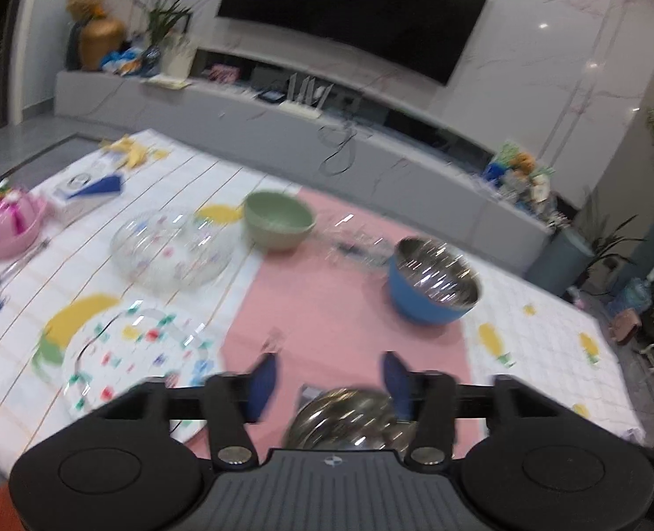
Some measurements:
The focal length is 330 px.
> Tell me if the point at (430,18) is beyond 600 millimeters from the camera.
Yes
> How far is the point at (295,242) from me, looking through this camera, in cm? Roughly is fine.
Approximately 40 centimeters
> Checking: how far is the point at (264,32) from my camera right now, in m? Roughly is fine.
Approximately 1.33 meters
